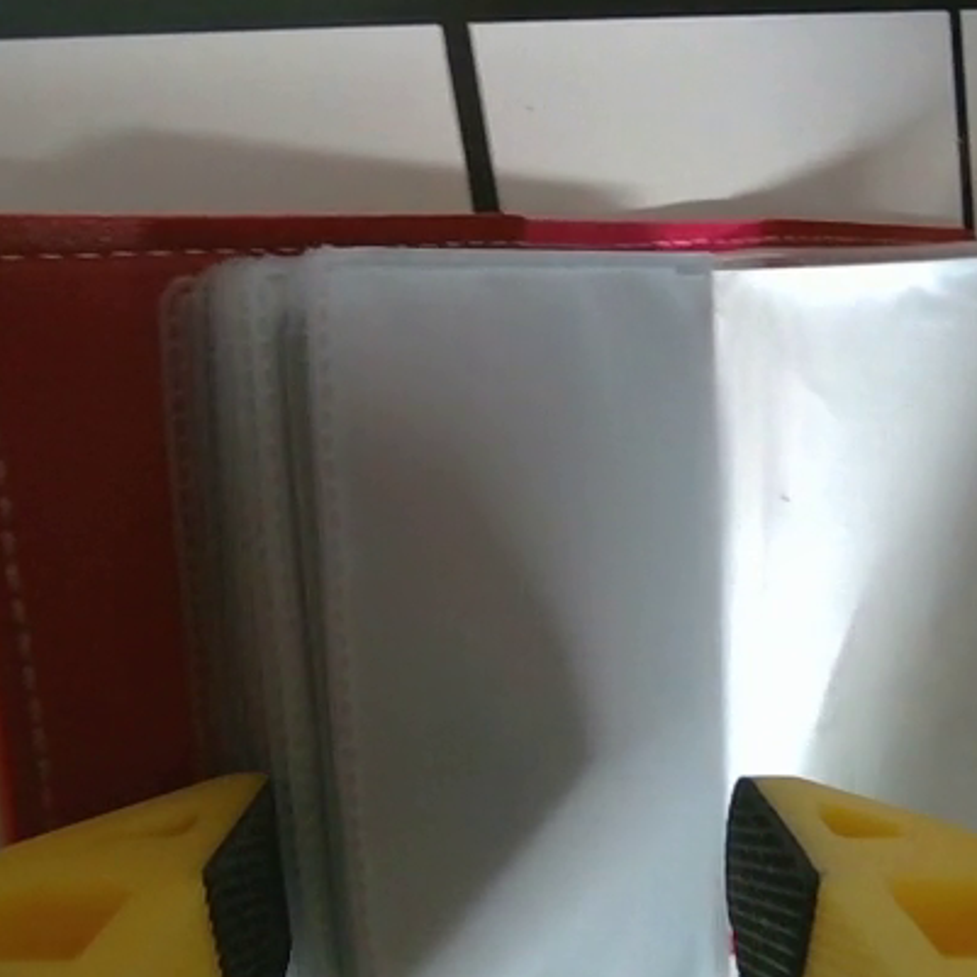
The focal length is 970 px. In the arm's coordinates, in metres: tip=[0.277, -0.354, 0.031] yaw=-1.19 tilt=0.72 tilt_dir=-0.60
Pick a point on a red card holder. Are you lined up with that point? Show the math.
Red card holder: at (42, 303)
Spot straight below the gripper: (506, 814)
Error right in the picture ≈ -0.037 m
Error up in the picture ≈ 0.049 m
Picture right, in the arm's axes = (cos(yaw), sin(yaw)) = (cos(-1.19), sin(-1.19)) = (0.372, -0.928)
Picture up, in the arm's axes = (-sin(yaw), cos(yaw)) = (0.928, 0.372)
Move = error right × picture right + error up × picture up = -0.037 × (0.372, -0.928) + 0.049 × (0.928, 0.372) = (0.032, 0.053) m
Goal = tip + move = (0.277, -0.354) + (0.032, 0.053) = (0.309, -0.301) m
Length of the move = √(0.032² + 0.053²) = 0.062 m
Lined up (within 0.02 m)? 0.062 ≥ 0.02, so no
